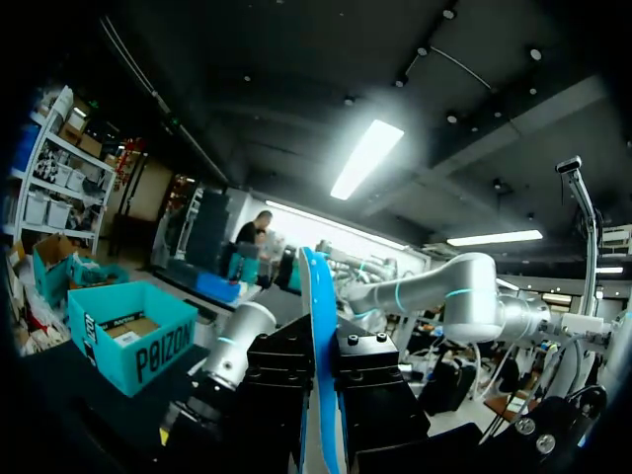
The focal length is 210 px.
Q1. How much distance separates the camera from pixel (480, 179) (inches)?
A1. Roughly 87.3 inches.

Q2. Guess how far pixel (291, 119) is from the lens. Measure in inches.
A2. Roughly 99.5 inches.

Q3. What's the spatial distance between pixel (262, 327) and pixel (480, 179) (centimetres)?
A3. Roughly 316.0 centimetres.

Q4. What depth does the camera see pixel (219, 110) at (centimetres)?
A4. Roughly 252.4 centimetres.

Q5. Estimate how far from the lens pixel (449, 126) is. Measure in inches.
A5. Roughly 65.3 inches.

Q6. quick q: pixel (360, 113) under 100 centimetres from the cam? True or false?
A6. False.

